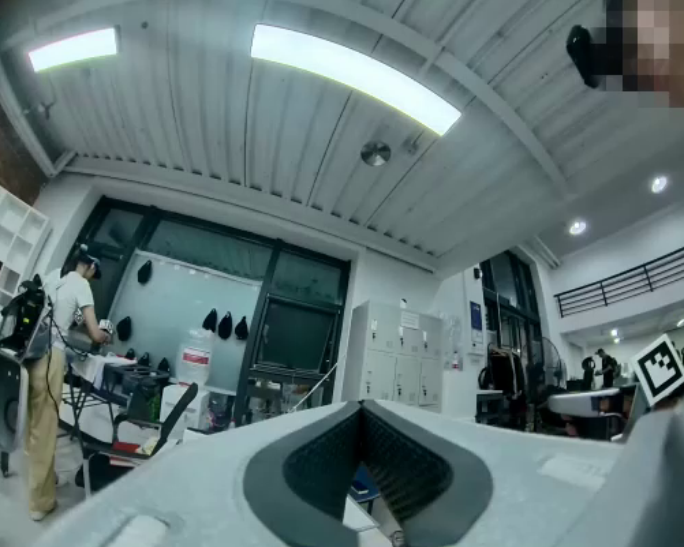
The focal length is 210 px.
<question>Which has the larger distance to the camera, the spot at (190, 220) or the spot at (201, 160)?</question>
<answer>spot at (190, 220)</answer>
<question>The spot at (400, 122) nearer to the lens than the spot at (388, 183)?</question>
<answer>Yes</answer>
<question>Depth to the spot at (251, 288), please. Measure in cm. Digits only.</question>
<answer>233</answer>
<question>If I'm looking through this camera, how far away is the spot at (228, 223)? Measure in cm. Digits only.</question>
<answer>242</answer>
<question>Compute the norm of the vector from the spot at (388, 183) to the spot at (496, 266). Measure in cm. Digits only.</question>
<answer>419</answer>
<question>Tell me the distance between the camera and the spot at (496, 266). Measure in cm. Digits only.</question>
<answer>437</answer>
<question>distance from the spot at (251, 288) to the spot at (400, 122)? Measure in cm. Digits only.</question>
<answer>220</answer>
